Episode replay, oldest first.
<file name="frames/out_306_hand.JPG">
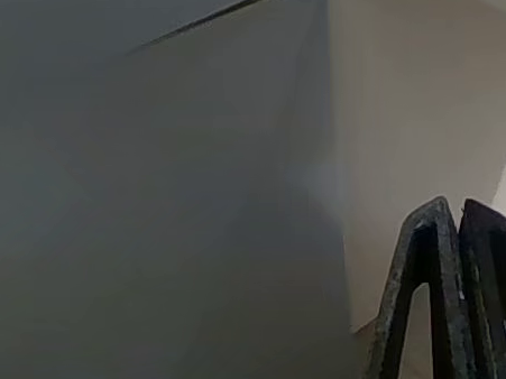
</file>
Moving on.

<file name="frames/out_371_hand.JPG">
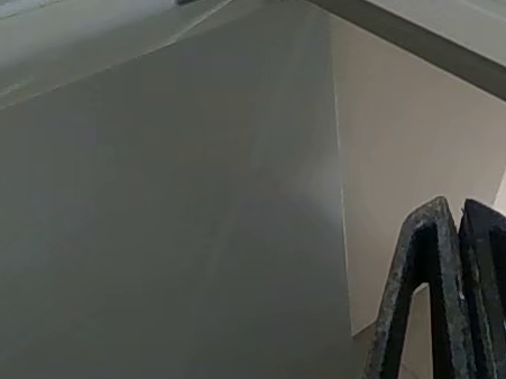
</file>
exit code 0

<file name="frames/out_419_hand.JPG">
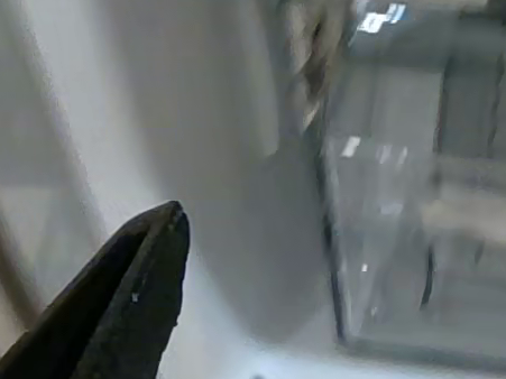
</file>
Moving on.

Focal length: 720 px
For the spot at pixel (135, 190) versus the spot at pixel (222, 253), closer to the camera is the spot at pixel (135, 190).
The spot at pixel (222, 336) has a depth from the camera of 19.0cm.
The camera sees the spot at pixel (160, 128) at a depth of 15.0cm.
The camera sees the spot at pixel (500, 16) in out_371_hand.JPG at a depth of 47.5cm.
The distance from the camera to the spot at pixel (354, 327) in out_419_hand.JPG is 19.5cm.
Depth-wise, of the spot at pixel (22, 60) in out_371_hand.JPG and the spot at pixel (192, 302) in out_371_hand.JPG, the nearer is the spot at pixel (22, 60) in out_371_hand.JPG.
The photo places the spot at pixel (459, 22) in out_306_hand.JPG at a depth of 96.8cm.
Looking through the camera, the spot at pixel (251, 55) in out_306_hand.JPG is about 71.4cm away.
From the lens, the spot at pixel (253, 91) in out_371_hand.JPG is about 73.4cm away.
